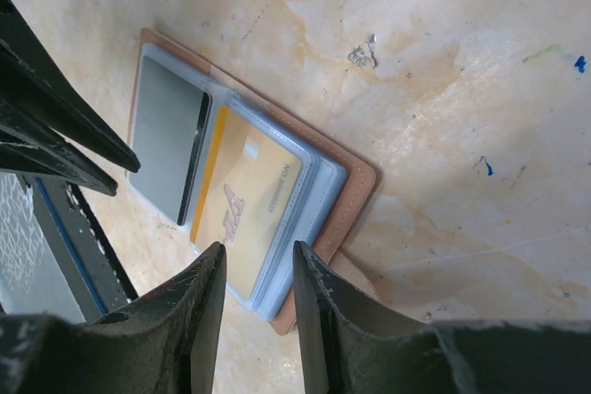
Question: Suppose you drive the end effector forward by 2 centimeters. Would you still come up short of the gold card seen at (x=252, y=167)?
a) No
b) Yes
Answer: b)

